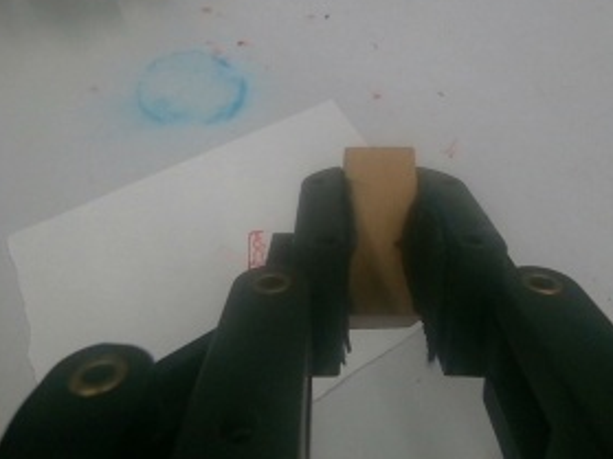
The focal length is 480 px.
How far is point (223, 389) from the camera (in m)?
0.05
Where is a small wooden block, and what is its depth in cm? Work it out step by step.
Location: (381, 229)
Opposite edges: (380, 148), (380, 328)
Size in pixels = 328 - 148 = 180 px
Actual size: about 3.8 cm
Distance = focal length * actual size / size in pixels = 480 * 3.8 / 180 = 10.1 cm
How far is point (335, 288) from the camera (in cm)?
7.8
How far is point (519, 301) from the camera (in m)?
0.07
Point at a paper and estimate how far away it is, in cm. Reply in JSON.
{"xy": [148, 251], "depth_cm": 17.7}
